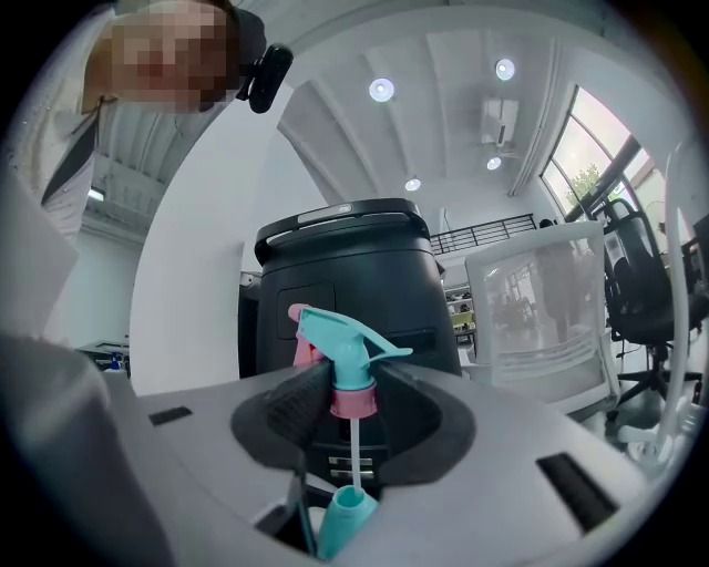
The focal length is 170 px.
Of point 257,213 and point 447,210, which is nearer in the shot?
point 257,213

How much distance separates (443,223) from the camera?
5.580 meters

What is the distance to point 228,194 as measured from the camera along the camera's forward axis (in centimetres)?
37.7

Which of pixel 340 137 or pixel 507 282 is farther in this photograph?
pixel 340 137

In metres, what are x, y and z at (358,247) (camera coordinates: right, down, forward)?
(0.012, -0.078, 0.390)

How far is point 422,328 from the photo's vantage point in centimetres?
32.9

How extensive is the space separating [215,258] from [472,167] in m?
6.695

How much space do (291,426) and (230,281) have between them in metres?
0.414

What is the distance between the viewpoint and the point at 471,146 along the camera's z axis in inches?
137.65

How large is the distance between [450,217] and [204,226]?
670.9 cm

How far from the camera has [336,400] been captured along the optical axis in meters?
0.092

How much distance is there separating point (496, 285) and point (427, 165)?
5873mm

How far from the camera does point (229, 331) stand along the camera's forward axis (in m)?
0.335

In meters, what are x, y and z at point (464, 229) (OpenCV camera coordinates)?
(3.815, -1.746, 4.988)

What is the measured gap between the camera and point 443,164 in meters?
4.319

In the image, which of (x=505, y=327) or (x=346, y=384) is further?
(x=505, y=327)

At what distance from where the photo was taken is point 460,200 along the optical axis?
4.889m
